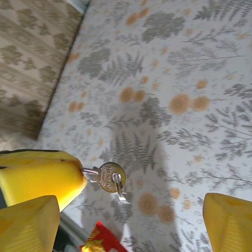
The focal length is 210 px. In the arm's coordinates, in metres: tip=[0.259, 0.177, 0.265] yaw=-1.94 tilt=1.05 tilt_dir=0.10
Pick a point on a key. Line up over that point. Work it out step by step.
Key: at (112, 173)
Spot straight below the gripper: (247, 214)
Error right in the image ≈ -0.014 m
Error up in the image ≈ 0.016 m
Image right, in the arm's axes = (cos(yaw), sin(yaw)) = (cos(-1.94), sin(-1.94)) = (-0.361, -0.933)
Image up, in the arm's axes = (-sin(yaw), cos(yaw)) = (0.933, -0.361)
Move = error right * image right + error up * image up = -0.014 * (-0.361, -0.933) + 0.016 * (0.933, -0.361) = (0.020, 0.007) m
Target = tip + move = (0.259, 0.177) + (0.020, 0.007) = (0.279, 0.184) m
Length of the move = sqrt(0.020^2 + 0.007^2) = 0.021 m
Already lined up (within 0.02 m)? 0.021 >= 0.02, so no
